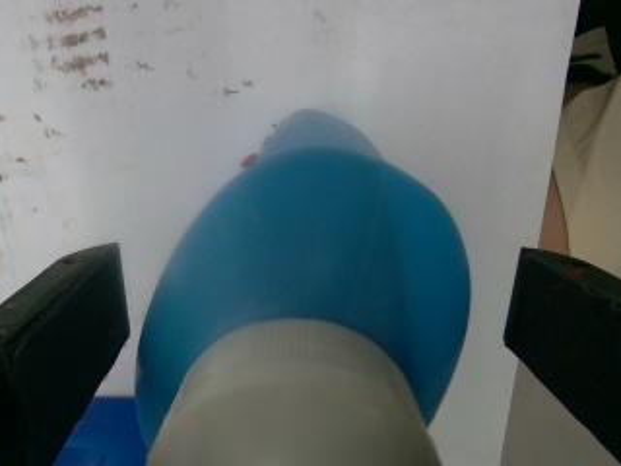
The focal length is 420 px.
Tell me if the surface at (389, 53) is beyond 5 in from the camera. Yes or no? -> Yes.
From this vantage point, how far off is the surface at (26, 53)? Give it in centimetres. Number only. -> 19.0
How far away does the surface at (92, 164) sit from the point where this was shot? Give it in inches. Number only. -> 8.2
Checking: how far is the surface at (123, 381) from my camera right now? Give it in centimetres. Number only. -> 24.6
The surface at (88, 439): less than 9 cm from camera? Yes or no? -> No.
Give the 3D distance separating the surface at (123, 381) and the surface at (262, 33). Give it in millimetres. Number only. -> 211
